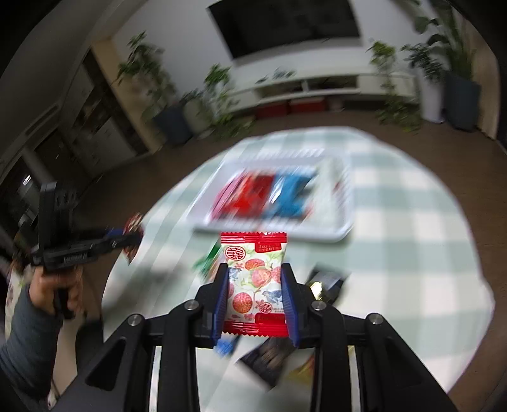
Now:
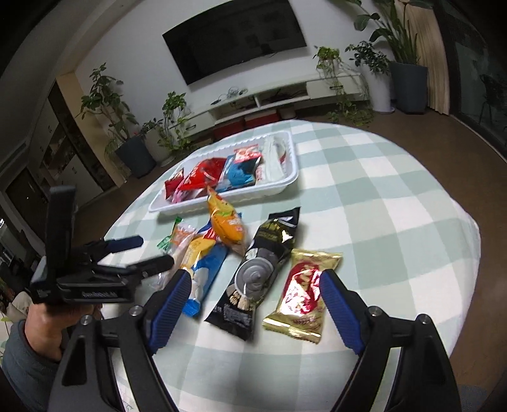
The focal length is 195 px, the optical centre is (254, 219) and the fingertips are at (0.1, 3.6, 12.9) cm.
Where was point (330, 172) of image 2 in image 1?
[382, 221]
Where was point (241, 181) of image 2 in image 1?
[289, 212]
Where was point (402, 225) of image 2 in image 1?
[431, 308]
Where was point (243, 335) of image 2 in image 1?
[269, 381]
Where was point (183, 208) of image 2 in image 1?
[224, 230]
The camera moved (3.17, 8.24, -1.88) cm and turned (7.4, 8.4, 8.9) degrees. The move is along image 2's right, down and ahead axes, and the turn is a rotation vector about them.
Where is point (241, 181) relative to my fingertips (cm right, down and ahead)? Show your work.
In image 1: (289, 212)
Lens distortion: small
With the camera's turn undone = (289, 212) rotated by (-7.4, -8.4, -8.9) degrees = (261, 234)
Shift in y = 234 - 181 = 53 px
Pixels from centre = 234 - 219 = 15 px
Depth = (focal length * move down - pixels from centre * move ahead) / shift = (195 * 8.24 - 15 * (-1.88)) / 53 = (1606.8 - (-28.2)) / 53 = 1635 / 53 = 30.8 cm
Right of the camera = (x - centre x) * depth / focal length = (241 - 254) * 30.8 / 195 = -2.1 cm
Down from the camera = (y - centre y) * depth / focal length = (181 - 219) * 30.8 / 195 = -6.0 cm
From the fingertips = (right, down, depth) - fingertips = (-2.1, -6.0, 30.8) - (0.1, 3.6, 12.9) = (-2.2, -9.6, 17.9) cm
Between the fingers? no
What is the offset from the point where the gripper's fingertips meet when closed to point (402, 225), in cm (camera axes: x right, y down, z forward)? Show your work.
In image 1: (431, 308)
Lens distortion: too large to triangulate
Estimated depth ≈ 16.9 cm
Right of the camera ≈ 16.4 cm
Down from the camera ≈ 0.6 cm
From the fingertips = (right, down, depth) - fingertips = (16.4, 0.6, 16.9) - (0.1, 3.6, 12.9) = (16.3, -3.0, 4.0) cm
Between the fingers? no
